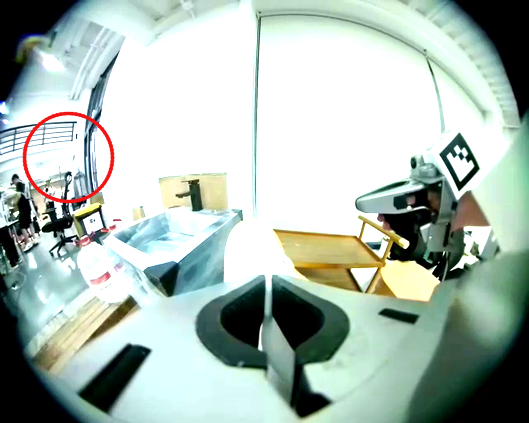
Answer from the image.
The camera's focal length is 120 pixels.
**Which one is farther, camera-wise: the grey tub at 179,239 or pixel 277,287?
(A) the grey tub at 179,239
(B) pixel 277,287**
A

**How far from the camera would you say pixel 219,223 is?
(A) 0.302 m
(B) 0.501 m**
B

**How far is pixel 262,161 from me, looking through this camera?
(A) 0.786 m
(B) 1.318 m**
A

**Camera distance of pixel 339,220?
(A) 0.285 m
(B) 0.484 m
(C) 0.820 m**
C

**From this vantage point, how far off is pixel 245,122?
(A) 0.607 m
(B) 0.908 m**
A

